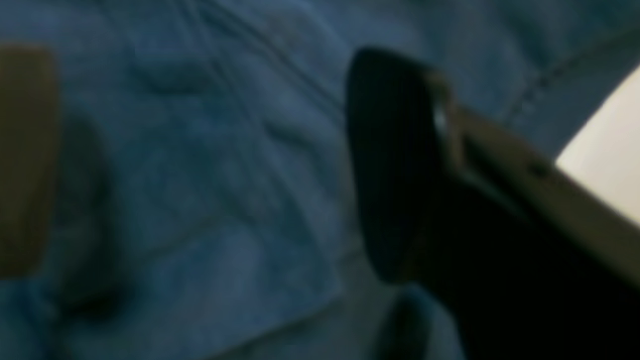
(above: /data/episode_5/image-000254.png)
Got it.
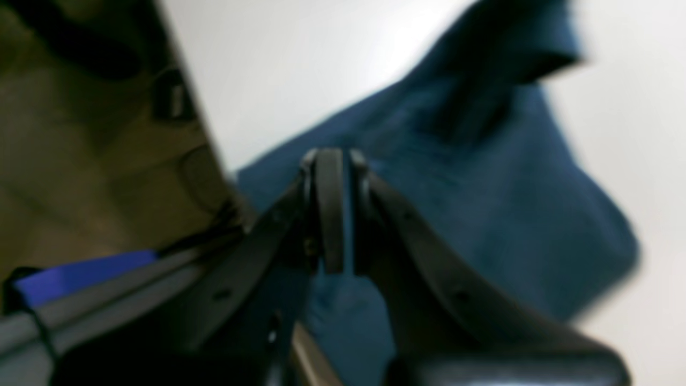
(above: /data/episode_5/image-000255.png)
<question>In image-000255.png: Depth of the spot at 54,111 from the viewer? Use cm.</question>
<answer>83 cm</answer>
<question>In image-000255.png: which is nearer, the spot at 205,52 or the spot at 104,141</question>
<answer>the spot at 205,52</answer>
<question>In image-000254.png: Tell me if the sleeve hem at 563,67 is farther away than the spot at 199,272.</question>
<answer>yes</answer>
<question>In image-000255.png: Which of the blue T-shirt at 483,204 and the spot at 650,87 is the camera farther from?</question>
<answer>the spot at 650,87</answer>
